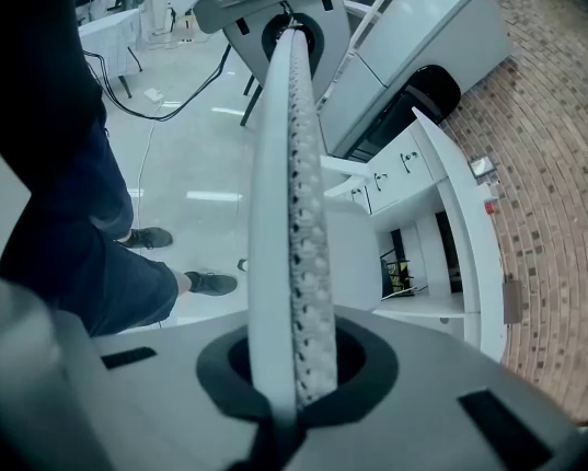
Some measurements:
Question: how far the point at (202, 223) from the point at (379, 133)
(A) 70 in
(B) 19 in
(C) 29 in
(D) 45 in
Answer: D

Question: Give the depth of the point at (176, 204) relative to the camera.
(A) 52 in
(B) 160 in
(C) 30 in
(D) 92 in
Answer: C

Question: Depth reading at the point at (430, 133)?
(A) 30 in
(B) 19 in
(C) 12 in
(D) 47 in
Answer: B

